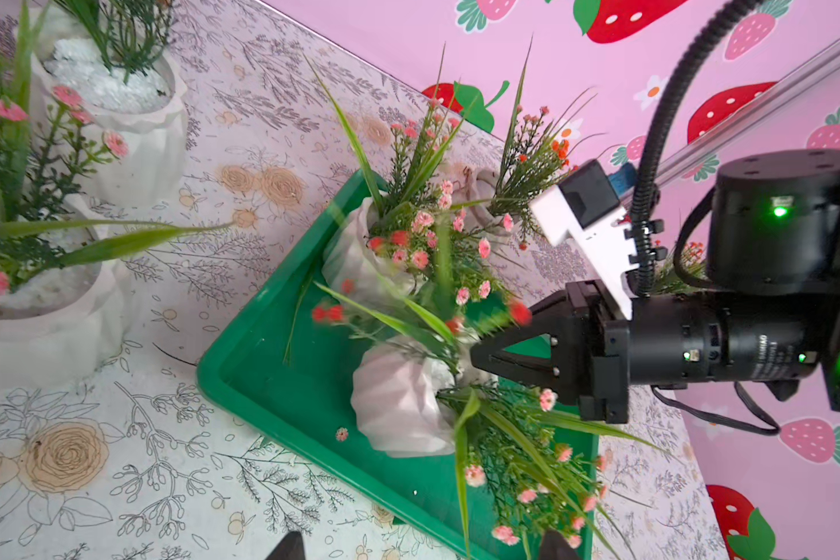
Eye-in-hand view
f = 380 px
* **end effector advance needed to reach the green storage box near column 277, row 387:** 7.5 in
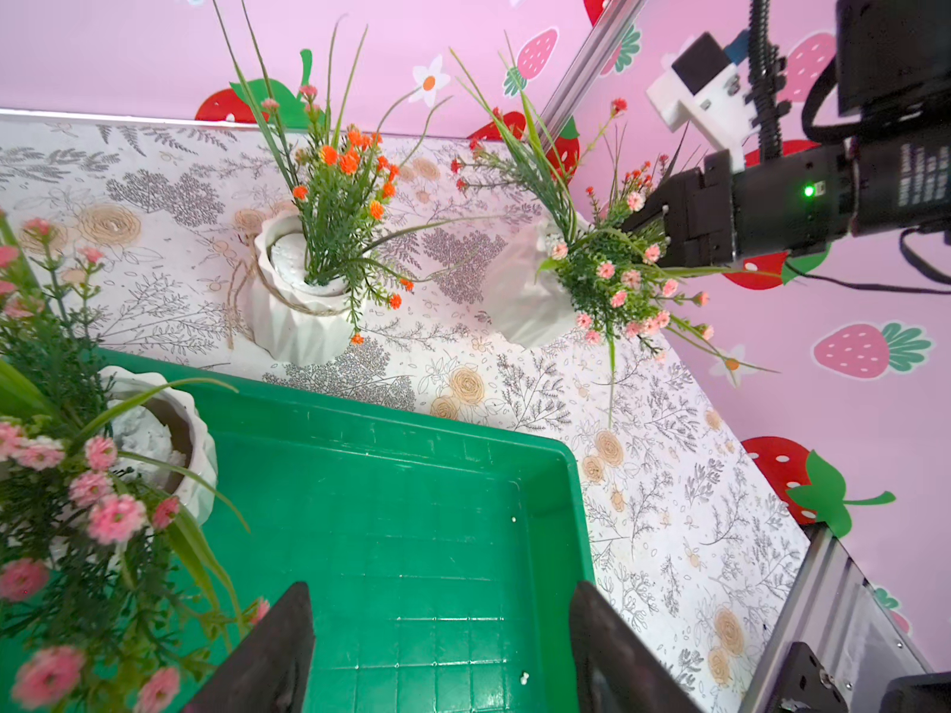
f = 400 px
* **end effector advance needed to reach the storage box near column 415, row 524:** 6.4 in
